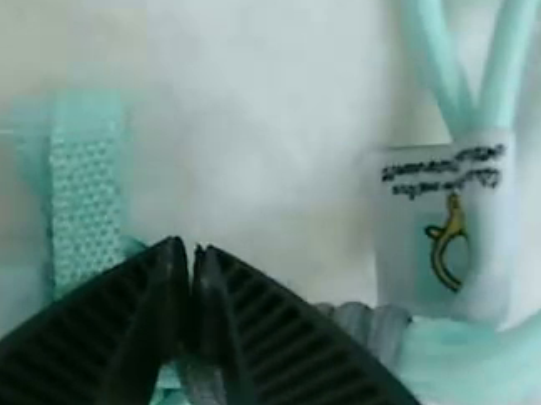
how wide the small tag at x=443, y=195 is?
2.4cm
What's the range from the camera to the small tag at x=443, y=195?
13.6cm
